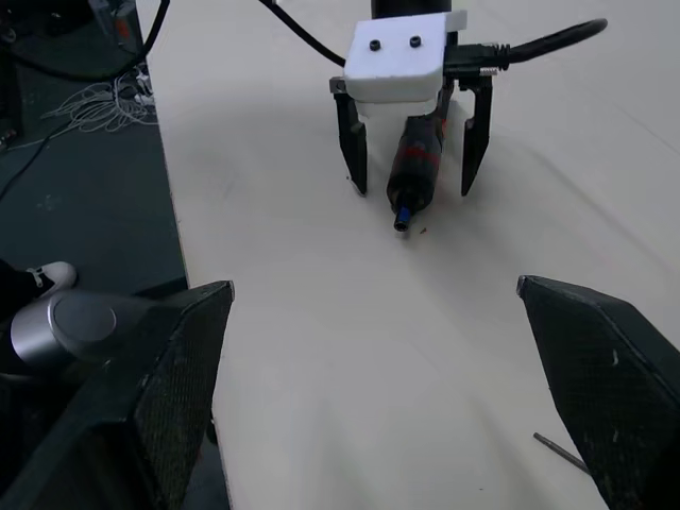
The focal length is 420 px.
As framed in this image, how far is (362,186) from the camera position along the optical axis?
0.969 ft

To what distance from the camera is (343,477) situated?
0.653 feet

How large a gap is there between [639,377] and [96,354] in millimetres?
455

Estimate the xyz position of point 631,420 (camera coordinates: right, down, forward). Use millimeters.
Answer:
(46, 26, 64)

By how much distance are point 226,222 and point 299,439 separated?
0.161 m

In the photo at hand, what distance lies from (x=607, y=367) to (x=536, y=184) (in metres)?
0.264

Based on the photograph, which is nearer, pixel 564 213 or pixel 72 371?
pixel 564 213

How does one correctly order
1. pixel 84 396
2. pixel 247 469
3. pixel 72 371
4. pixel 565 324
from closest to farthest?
pixel 84 396 → pixel 565 324 → pixel 247 469 → pixel 72 371

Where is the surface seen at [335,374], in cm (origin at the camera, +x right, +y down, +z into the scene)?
(0.0, 6.5, 22.8)

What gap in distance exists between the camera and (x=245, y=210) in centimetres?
30.9

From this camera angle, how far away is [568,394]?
0.265 feet

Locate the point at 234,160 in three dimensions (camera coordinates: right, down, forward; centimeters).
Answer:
(-8.2, -7.7, 34.2)

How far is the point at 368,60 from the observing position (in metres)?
0.188

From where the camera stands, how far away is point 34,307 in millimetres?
414

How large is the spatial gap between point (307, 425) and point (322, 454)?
0.016 metres

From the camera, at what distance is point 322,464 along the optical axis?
0.203 metres

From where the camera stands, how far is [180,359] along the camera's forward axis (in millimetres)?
70

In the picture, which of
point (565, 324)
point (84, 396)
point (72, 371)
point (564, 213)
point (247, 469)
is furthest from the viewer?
point (72, 371)

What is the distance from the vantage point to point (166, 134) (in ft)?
1.206

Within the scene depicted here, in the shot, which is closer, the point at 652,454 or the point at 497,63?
the point at 652,454

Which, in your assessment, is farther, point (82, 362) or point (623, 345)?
point (82, 362)

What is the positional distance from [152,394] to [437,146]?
0.910ft

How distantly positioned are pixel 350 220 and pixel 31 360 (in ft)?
1.090
